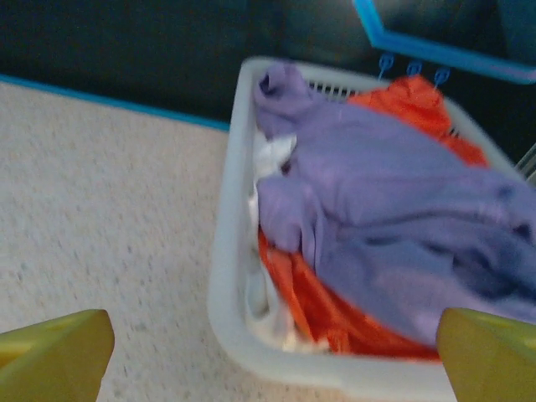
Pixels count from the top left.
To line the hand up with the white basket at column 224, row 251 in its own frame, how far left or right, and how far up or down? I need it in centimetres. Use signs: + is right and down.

(-2.6, 2.9)

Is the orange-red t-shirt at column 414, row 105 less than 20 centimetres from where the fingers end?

no

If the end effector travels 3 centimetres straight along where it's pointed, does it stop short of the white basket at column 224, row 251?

yes

